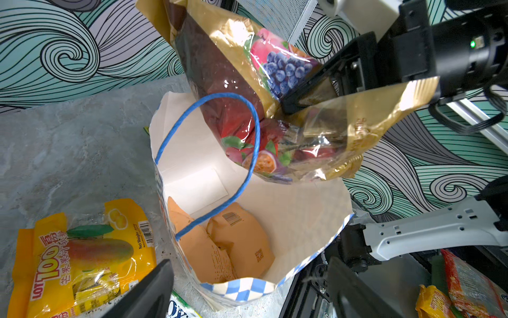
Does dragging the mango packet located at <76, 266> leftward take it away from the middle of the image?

yes

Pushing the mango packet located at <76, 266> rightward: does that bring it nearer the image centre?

yes

